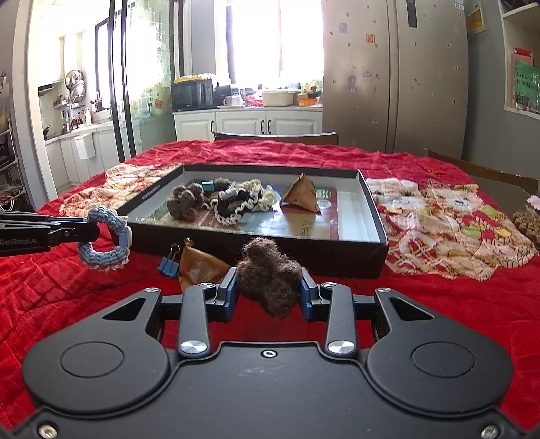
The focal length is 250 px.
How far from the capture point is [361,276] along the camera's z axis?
224mm

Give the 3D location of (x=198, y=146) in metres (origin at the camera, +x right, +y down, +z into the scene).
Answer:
(-0.204, -0.191, 0.699)

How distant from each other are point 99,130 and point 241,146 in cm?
248.2

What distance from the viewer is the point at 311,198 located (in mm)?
336

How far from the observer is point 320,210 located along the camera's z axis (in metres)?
0.339

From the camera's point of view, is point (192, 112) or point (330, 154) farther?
point (192, 112)

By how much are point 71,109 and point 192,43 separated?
2.306 meters

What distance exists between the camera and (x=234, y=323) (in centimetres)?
18.6

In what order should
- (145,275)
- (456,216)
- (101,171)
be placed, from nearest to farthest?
1. (145,275)
2. (456,216)
3. (101,171)

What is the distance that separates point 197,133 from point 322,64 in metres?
1.275

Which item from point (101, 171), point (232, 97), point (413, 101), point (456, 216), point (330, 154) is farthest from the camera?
point (101, 171)

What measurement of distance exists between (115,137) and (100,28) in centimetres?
260.5

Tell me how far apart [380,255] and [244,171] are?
0.285 m

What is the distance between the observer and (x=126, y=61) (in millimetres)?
1480

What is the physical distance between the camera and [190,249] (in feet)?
0.669

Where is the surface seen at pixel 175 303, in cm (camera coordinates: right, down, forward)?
(-3.4, 3.4, 8.5)

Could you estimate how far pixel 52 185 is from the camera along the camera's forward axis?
3.596ft

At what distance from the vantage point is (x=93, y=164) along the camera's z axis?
2476 mm

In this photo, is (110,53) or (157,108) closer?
(110,53)

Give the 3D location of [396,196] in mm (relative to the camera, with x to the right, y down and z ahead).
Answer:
(216, -27, 387)

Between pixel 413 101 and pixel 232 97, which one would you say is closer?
pixel 413 101

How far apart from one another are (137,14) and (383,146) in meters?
2.333

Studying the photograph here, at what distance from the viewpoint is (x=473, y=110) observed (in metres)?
1.058
